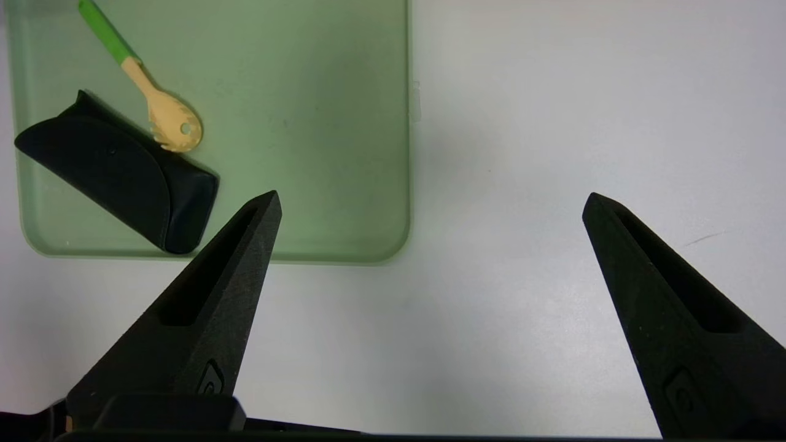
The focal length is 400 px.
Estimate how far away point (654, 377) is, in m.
0.081
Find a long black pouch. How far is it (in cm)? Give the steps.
Pixel: (137, 178)
Endpoints: (49, 120), (205, 224)
Apparent size = sqrt((205 - 49)^2 + (224 - 120)^2) = 187 px
True size ≈ 16.0 cm
Distance = focal length * true size / apparent size = 400 * 16.0 / 187 = 34.2 cm
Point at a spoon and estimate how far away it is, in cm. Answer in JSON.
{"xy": [175, 123], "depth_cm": 33.6}
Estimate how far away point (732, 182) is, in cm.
26.6
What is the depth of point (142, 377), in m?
0.066
